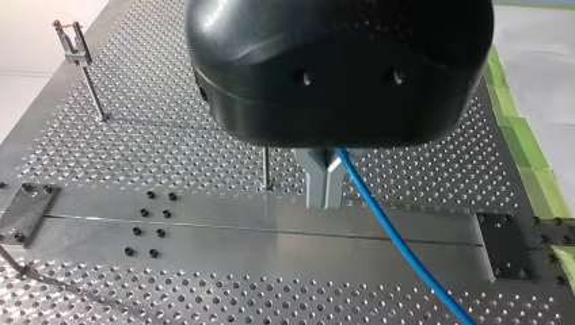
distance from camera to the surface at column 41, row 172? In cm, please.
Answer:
Close to 60 cm.
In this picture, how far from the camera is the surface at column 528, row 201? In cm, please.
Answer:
Maybe 58 cm.
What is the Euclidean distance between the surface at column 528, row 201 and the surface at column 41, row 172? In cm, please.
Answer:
Close to 70 cm.
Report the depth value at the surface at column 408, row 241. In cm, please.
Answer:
Looks like 53 cm.
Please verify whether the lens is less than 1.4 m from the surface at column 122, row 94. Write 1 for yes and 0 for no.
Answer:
1
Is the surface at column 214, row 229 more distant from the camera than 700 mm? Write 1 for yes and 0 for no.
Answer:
0
